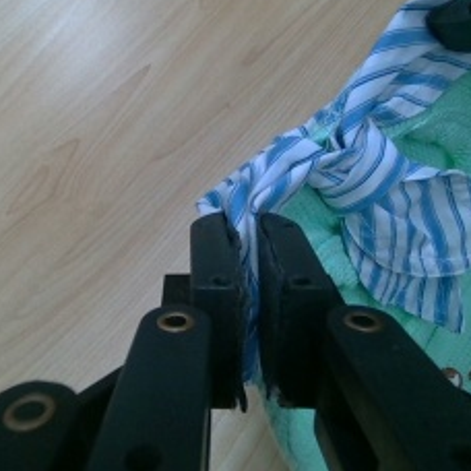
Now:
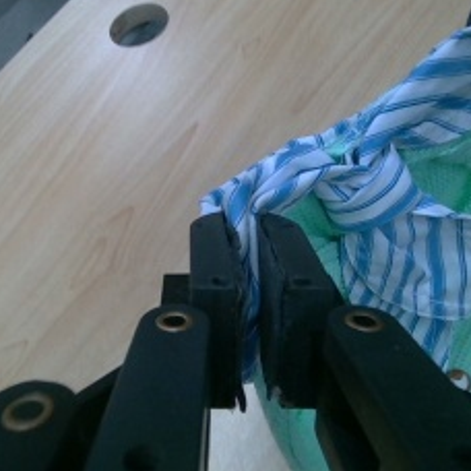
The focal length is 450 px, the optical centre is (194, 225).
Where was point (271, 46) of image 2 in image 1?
[228, 0]
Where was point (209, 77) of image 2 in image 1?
[165, 22]
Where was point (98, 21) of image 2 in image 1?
out of view
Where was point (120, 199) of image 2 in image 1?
[66, 130]
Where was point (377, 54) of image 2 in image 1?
[326, 20]
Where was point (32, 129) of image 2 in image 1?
out of view
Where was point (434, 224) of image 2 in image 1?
moved
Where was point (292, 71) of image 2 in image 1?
[246, 26]
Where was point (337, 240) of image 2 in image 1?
moved
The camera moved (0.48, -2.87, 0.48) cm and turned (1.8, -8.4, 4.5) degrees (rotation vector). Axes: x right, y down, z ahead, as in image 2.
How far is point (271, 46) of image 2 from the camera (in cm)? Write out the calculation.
Same point in image 1: (228, 0)
Lens distortion: small
Without the rotation = (228, 0) rotated by (-1.8, 8.4, -4.5) degrees = (277, 9)
Shift in y = 9 − 46 = -37 px
Pixels from centre = 9 − 225 = -216 px
Depth = (focal length × move down − pixels from centre × move ahead) / shift = (450 × (-2.87) − (-216) × 0.48) / (-37) = (-1291.5 − (-103.68)) / (-37) = -1187.82 / (-37) = 32.1 cm
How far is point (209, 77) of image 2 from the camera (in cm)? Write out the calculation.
Same point in image 1: (165, 22)
Lens distortion: small
Without the rotation = (165, 22) rotated by (-1.8, 8.4, -4.5) degrees = (216, 39)
Shift in y = 39 − 77 = -38 px
Pixels from centre = 39 − 225 = -186 px
Depth = (focal length × move down − pixels from centre × move ahead) / shift = (450 × (-2.87) − (-186) × 0.48) / (-38) = (-1291.5 − (-89.28)) / (-38) = -1202.22 / (-38) = 31.6 cm
